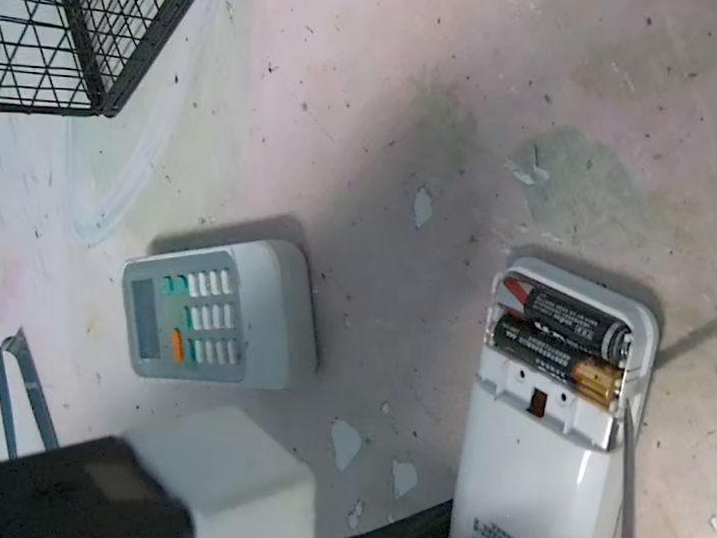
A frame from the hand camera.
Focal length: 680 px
How much distance separates the camera from the spot at (48, 179), in inches?
Answer:
20.0
Quick one: depth of the spot at (18, 532), in inches?
Answer:
4.5
what is distance of the spot at (552, 522) to the camera
I need it in inches.
Answer:
7.3
For this photo, is the spot at (253, 115) or the spot at (114, 523) closer to the camera?
Answer:
spot at (114, 523)
